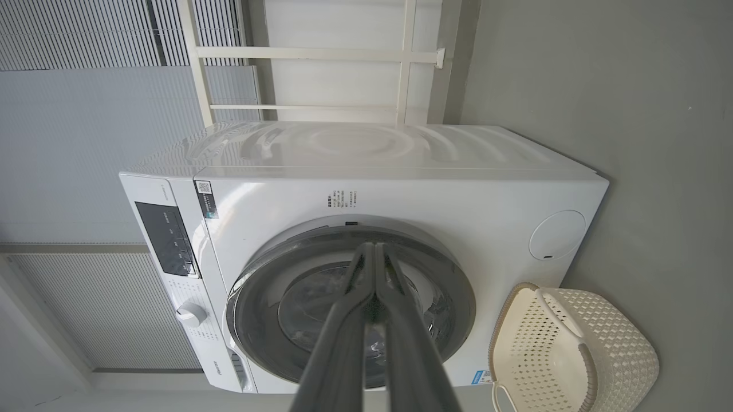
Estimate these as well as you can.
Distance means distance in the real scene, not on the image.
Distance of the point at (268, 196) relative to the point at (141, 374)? Roughly 1.99 metres.
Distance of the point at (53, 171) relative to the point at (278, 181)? Roughly 1.34 metres.
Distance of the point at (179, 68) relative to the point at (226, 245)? Roughly 0.86 metres.
